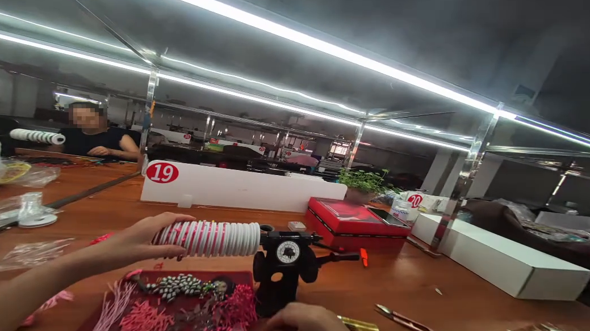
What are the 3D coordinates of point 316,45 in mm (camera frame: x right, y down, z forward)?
(43, -333, 365)

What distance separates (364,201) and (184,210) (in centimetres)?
80.7

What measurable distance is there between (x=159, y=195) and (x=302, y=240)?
577 millimetres

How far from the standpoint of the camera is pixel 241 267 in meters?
0.432

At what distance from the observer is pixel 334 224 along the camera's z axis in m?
0.608

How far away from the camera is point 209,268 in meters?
0.412

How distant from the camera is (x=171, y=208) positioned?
64.5cm

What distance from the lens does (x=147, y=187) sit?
24.65 inches

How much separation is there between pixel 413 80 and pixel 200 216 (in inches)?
32.86

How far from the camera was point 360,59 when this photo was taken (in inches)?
15.73

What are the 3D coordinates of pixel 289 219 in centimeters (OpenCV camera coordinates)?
(-2.6, 29.1, 75.9)

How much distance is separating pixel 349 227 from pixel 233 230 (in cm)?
41.9

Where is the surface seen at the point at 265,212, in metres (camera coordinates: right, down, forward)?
(-0.129, 0.266, 0.775)

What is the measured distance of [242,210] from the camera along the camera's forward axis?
2.505 feet

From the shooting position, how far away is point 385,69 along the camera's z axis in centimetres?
42.9

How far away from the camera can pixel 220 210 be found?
28.21 inches

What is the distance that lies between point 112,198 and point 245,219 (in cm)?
51.4
